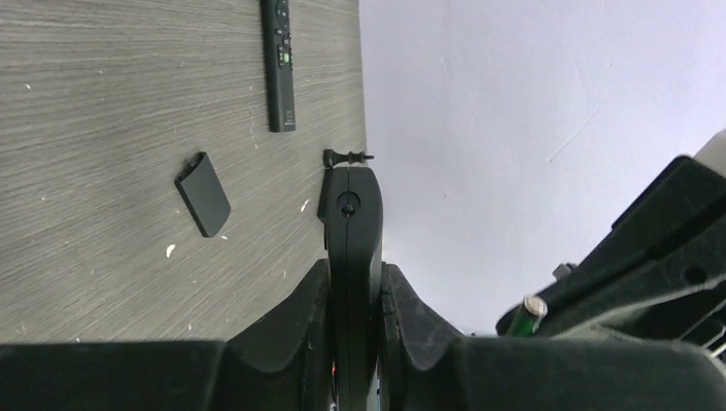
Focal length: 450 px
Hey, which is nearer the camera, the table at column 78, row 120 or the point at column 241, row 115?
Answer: The table at column 78, row 120.
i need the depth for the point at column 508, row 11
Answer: 69.1 centimeters.
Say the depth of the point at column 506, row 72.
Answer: 71.9 centimeters.
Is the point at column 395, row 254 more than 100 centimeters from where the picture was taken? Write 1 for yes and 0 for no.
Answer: 0
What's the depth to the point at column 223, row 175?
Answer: 36.5 centimeters.
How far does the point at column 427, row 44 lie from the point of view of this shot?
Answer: 73.0 centimeters.
